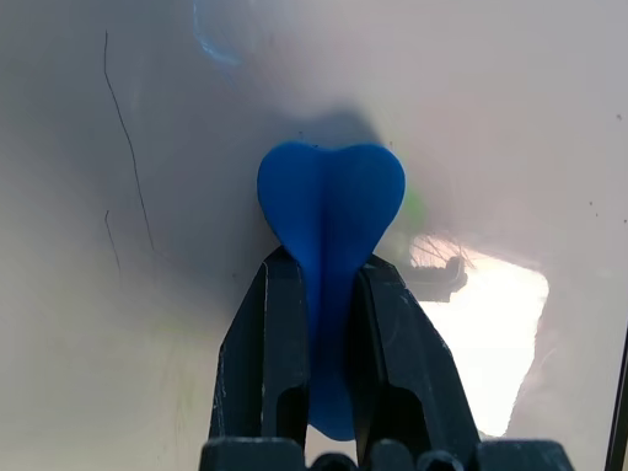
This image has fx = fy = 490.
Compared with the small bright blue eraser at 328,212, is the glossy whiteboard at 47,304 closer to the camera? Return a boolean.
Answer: false
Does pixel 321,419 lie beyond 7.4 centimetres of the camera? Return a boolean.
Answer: true
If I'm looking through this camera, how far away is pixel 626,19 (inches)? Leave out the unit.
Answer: 4.5
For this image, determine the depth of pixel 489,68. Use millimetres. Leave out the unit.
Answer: 118
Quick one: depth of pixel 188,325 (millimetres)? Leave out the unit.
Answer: 139
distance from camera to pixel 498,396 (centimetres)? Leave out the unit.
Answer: 15.3
